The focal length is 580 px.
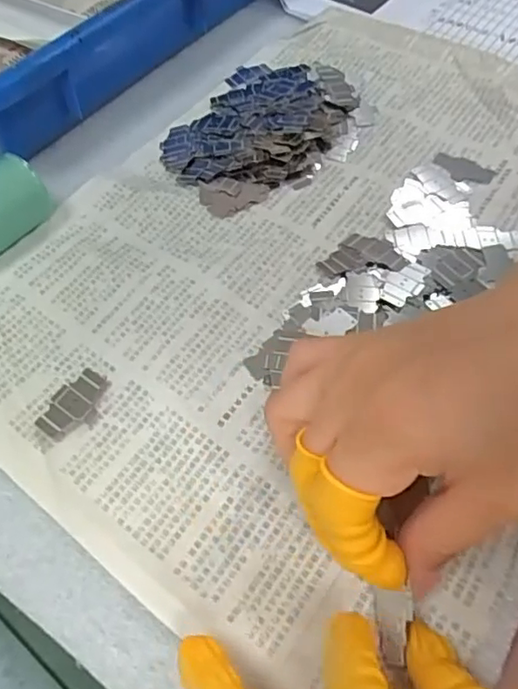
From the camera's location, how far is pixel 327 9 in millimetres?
421

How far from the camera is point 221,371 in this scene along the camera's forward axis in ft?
0.90

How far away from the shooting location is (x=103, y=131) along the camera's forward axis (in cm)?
35.3

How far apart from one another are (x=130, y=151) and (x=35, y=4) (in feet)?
0.49

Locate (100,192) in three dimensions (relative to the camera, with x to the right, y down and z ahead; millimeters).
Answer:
(-92, -88, 321)

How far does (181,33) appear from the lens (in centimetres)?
38.9

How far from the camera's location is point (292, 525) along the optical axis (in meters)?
0.24

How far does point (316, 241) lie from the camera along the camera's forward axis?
315 mm

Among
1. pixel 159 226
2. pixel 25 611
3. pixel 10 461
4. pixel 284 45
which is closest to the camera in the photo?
pixel 25 611

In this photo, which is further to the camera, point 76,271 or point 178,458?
point 76,271

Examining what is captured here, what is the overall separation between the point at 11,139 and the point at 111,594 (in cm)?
25.0

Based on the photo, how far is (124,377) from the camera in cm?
26.8

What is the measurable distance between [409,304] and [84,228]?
0.576ft

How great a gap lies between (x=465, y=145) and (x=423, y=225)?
7.4 cm

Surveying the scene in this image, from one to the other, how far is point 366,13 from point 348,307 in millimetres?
274

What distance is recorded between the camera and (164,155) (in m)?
0.34

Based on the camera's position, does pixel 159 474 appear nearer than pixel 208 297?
Yes

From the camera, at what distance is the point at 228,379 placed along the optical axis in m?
0.27

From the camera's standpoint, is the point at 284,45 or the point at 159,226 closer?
the point at 159,226

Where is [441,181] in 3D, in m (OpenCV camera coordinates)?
(0.103, -0.094, 0.339)

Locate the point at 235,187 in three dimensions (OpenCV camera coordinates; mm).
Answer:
(-14, -92, 331)

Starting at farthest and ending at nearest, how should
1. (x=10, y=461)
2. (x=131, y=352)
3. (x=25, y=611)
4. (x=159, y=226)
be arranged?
(x=159, y=226) > (x=131, y=352) > (x=10, y=461) > (x=25, y=611)

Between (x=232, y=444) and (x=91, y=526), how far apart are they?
0.07 m
